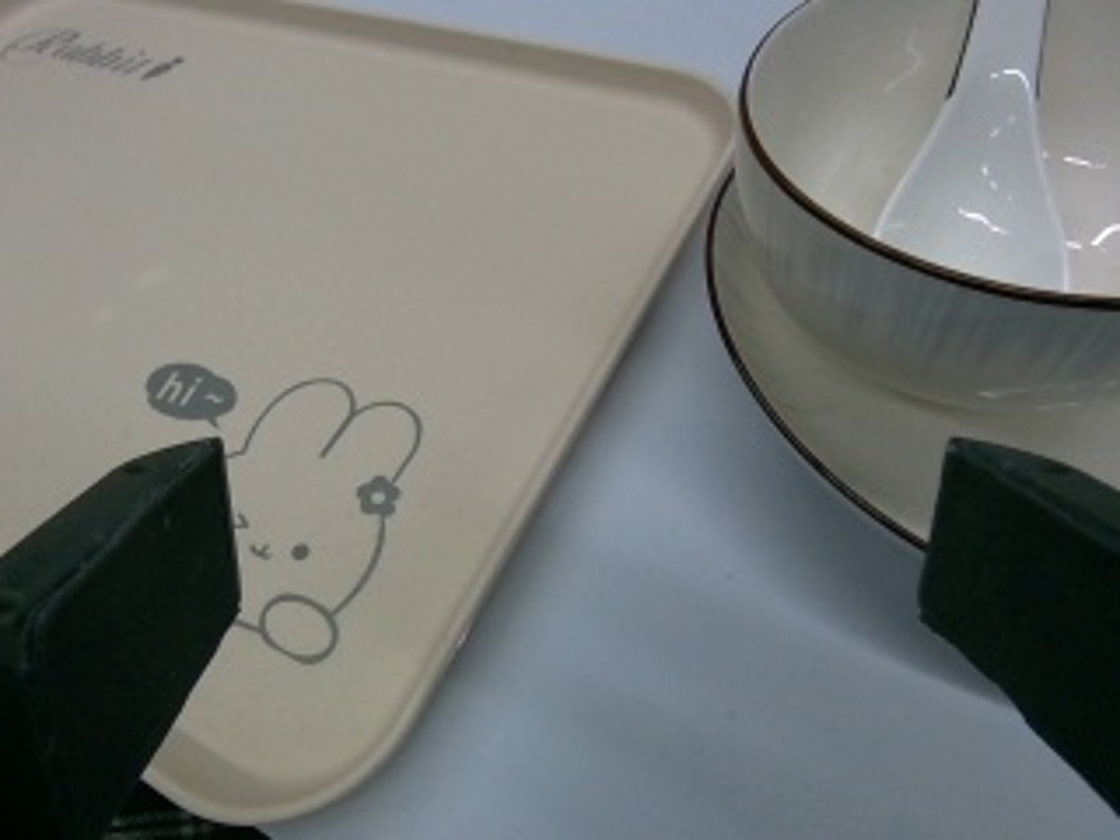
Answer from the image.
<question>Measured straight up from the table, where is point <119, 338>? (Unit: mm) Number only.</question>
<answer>0</answer>
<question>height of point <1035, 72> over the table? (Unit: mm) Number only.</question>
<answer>50</answer>
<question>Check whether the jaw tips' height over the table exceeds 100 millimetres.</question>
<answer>no</answer>
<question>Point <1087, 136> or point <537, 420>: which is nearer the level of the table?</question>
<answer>point <537, 420></answer>
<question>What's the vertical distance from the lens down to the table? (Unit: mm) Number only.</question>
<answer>165</answer>
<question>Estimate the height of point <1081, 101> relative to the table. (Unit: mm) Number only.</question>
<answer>46</answer>
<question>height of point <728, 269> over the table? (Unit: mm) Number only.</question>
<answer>27</answer>
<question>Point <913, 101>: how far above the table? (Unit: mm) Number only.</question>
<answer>45</answer>
